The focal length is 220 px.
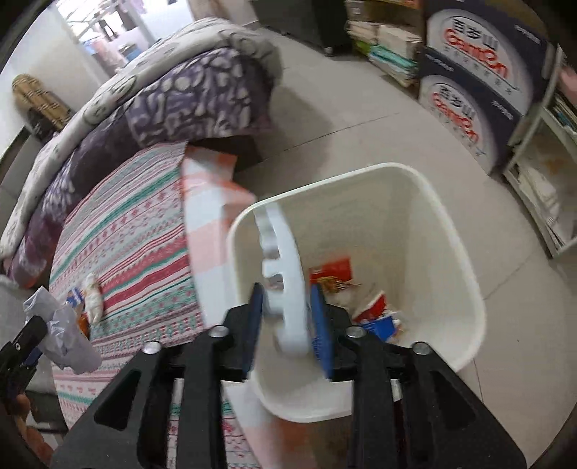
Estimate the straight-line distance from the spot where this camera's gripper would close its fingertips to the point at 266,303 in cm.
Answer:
2.1

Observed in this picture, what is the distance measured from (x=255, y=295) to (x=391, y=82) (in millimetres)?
959

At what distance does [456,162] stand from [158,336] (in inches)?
29.77

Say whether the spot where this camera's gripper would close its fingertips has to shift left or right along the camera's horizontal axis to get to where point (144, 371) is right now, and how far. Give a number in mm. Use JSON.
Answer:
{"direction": "left", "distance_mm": 48}

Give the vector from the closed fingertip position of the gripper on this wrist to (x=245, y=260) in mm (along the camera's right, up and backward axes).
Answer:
(-48, 10, -106)

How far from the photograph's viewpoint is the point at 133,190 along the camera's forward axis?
320mm

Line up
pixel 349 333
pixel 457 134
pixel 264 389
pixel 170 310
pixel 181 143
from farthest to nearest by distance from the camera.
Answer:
pixel 457 134 → pixel 181 143 → pixel 170 310 → pixel 264 389 → pixel 349 333

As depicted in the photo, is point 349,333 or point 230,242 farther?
point 230,242

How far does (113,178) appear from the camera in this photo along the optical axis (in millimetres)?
370

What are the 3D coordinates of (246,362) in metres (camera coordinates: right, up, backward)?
(-0.015, -0.044, -0.067)

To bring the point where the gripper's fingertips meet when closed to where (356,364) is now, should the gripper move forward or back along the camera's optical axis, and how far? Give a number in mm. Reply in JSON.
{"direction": "back", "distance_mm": 65}

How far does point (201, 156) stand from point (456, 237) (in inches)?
18.88

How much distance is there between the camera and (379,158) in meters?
0.54

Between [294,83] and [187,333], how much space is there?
3.153 feet

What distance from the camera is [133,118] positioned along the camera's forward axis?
1.159ft

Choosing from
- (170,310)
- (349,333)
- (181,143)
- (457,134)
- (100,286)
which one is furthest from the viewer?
(457,134)

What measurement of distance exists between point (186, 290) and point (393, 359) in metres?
0.21

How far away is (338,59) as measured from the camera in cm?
82.8

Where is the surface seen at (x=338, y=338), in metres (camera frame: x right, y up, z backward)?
(0.019, -0.039, -0.077)

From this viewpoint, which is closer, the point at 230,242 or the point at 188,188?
the point at 230,242

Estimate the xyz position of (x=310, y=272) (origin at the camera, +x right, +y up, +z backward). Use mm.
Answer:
(41, -69, -415)

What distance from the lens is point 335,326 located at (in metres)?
0.09

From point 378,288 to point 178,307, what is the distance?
345 millimetres

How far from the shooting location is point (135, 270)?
0.25 metres

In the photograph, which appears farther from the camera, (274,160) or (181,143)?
(274,160)

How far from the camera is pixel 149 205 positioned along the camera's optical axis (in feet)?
0.96

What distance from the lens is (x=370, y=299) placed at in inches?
15.51
